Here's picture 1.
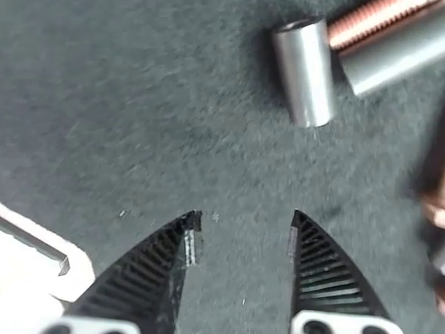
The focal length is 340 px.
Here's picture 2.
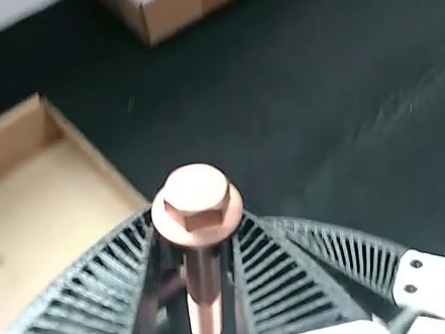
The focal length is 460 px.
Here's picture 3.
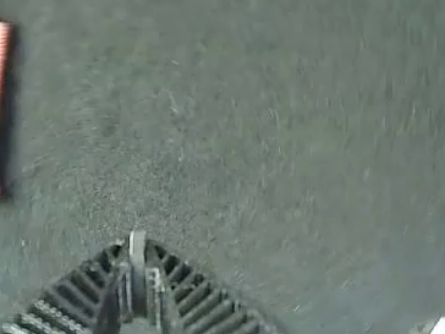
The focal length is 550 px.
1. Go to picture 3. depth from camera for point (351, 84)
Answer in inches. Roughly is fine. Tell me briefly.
The depth is 8 inches.
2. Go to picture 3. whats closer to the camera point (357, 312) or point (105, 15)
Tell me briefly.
Point (105, 15), I think.
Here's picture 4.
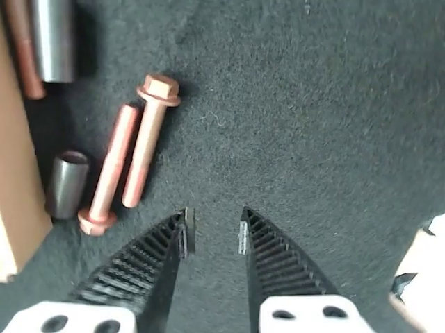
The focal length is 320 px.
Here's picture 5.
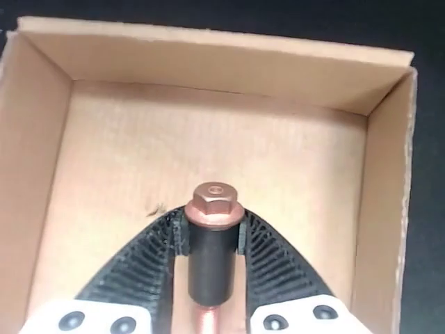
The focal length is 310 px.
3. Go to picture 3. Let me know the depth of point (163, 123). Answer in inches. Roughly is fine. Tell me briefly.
About 8 inches.
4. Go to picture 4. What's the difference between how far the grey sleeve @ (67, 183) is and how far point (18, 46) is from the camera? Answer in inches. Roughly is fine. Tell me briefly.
Looks like 1 inch.
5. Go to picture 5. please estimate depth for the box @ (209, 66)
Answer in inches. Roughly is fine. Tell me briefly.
6 inches from the camera.
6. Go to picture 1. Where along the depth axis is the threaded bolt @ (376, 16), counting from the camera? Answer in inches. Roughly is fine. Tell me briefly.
Depth: 5 inches.
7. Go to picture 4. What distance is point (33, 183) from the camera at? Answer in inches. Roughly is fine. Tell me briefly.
Around 7 inches.
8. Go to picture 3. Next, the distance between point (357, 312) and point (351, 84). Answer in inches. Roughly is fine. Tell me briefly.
That's roughly 4 inches.
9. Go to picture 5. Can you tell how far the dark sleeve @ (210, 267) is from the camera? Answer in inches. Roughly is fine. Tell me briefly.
Around 5 inches.
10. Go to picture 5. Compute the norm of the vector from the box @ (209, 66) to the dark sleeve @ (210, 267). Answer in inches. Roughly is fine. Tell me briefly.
That's roughly 4 inches.
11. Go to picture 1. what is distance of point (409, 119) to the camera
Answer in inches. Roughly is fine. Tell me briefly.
It's roughly 6 inches from the lens.
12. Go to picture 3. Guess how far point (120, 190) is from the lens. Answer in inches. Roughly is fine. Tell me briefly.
Maybe 9 inches.
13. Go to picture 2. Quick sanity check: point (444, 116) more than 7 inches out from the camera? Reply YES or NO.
YES
